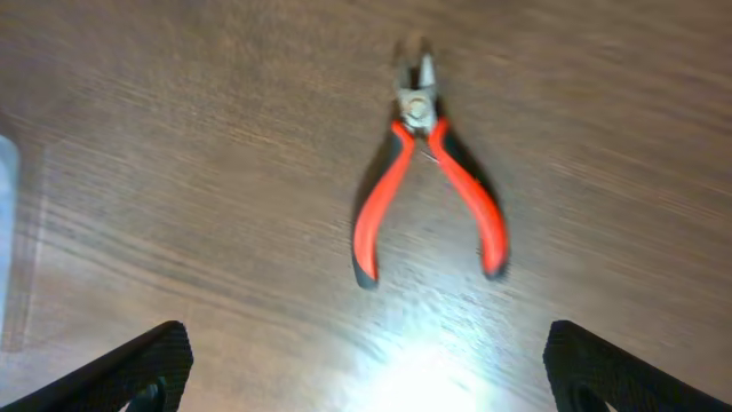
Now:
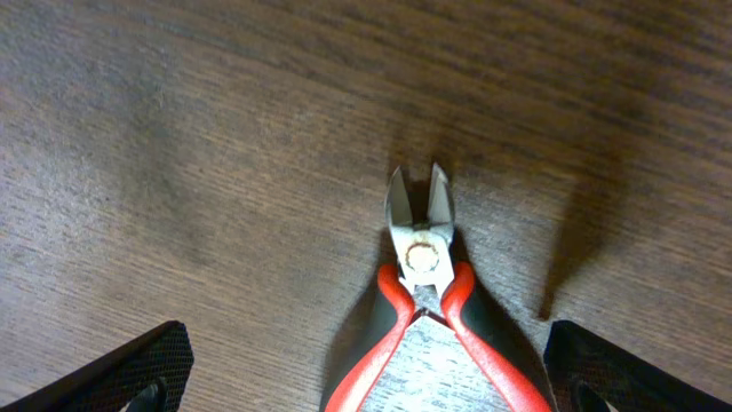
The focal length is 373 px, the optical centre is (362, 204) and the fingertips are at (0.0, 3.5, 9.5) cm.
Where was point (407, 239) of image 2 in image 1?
[408, 96]
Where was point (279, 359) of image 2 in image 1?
[323, 201]
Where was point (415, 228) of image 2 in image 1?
[413, 89]
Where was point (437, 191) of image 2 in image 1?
[426, 67]
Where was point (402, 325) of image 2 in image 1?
[407, 152]
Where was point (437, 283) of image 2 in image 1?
[427, 126]
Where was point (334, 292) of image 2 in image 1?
[362, 146]
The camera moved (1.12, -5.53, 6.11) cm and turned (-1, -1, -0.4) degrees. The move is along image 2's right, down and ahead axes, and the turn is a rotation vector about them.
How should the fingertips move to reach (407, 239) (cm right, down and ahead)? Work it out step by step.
Same point in image 1: (408, 96)
Lens distortion: small
Without the rotation = (408, 96) rotated by (1, 1, 0.4) degrees = (416, 89)
Disparity in y = 89 - 239 = -150 px
Pixels from centre = 89 - 204 = -115 px
Depth = (focal length × move down - pixels from centre × move ahead) / disparity = (373 × (-5.53) - (-115) × 6.11) / (-150) = (-2062.69 - (-702.65)) / (-150) = -1360.04 / (-150) = 9.1 cm
Right of the camera = (x - centre x) × depth / focal length = (407 - 362) × 9.1 / 373 = 1.1 cm
Down from the camera = (y - centre y) × depth / focal length = (239 - 204) × 9.1 / 373 = 0.9 cm
From the fingertips = (right, down, depth) - fingertips = (1.1, 0.9, 9.1) - (0.0, 3.5, 9.5) = (1.1, -2.6, -0.4) cm
Would closing now pinch that exact spot? no
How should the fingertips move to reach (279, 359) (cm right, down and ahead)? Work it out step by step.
Same point in image 1: (323, 201)
Lens distortion: small
Without the rotation = (323, 201) rotated by (1, 1, 0.4) degrees = (330, 194)
Disparity in y = 194 - 359 = -165 px
Pixels from centre = 194 - 204 = -10 px
Depth = (focal length × move down - pixels from centre × move ahead) / disparity = (373 × (-5.53) - (-10) × 6.11) / (-165) = (-2062.69 - (-61.1)) / (-165) = -2001.59 / (-165) = 12.1 cm
Right of the camera = (x - centre x) × depth / focal length = (279 - 362) × 12.1 / 373 = -2.7 cm
Down from the camera = (y - centre y) × depth / focal length = (359 - 204) × 12.1 / 373 = 5.0 cm
From the fingertips = (right, down, depth) - fingertips = (-2.7, 5.0, 12.1) - (0.0, 3.5, 9.5) = (-2.7, 1.5, 2.6) cm
Would closing now pinch that exact spot? no
